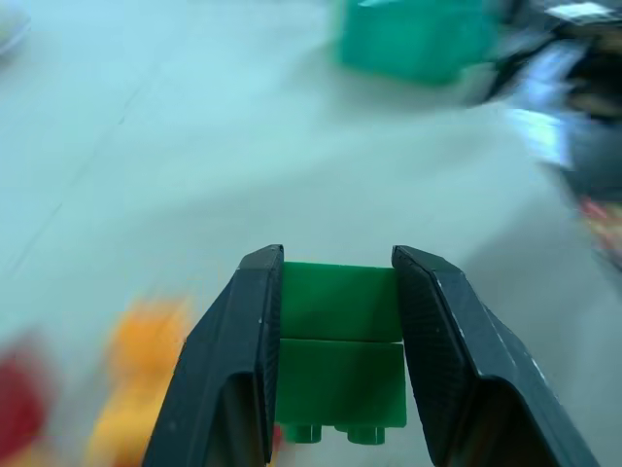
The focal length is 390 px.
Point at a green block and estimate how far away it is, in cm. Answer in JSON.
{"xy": [331, 302], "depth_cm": 9.3}
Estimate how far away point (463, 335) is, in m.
0.061
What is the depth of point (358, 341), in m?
0.092
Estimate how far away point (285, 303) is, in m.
0.093
